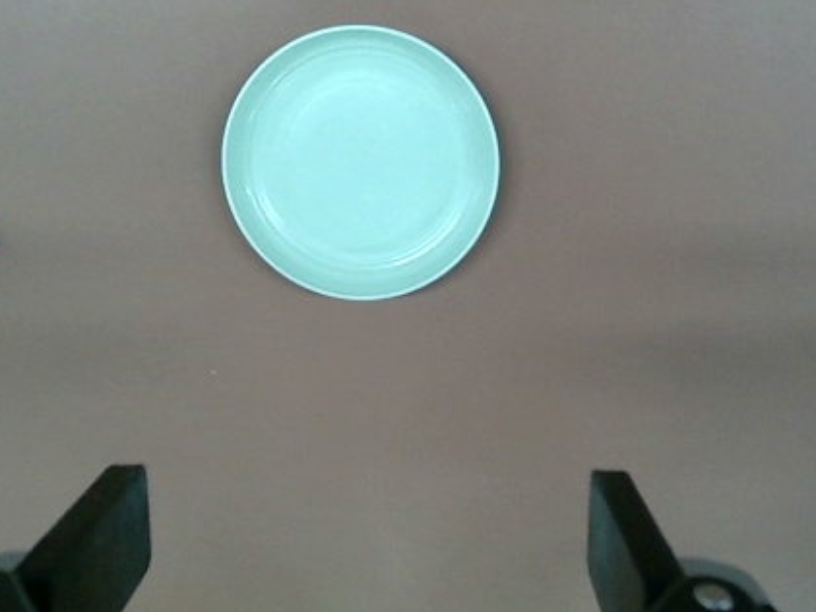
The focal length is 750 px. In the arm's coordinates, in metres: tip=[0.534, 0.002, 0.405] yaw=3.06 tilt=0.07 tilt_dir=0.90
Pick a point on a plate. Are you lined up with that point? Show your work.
Plate: pixel (357, 142)
Where the gripper would land: (425, 201)
Offset right in the picture ≈ -0.049 m
Offset up in the picture ≈ 0.045 m
Picture right, in the arm's axes = (cos(yaw), sin(yaw)) = (cos(3.06), sin(3.06)) = (-0.997, 0.082)
Picture up, in the arm's axes = (-sin(yaw), cos(yaw)) = (-0.082, -0.997)
Move = offset right × picture right + offset up × picture up = -0.049 × (-0.997, 0.082) + 0.045 × (-0.082, -0.997) = (0.045, -0.049) m
New position = tip + move = (0.534, 0.002) + (0.045, -0.049) = (0.579, -0.047) m
Length of the move = √(0.045² + (-0.049)²) = 0.067 m
Lined up (within 0.02 m)? 0.067 ≥ 0.02, so no
